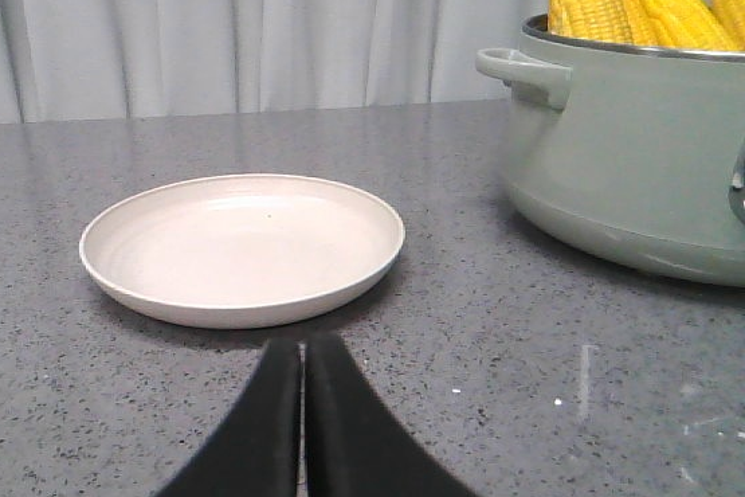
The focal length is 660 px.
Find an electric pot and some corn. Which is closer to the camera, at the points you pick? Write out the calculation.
Electric pot: pixel (620, 161), depth ≈ 36.9 cm
Corn: pixel (683, 20), depth ≈ 46.8 cm
Compare the depths: 36.9 < 46.8
Closer: electric pot
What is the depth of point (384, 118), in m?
0.79
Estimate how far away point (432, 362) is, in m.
0.33
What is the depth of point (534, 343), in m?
0.34
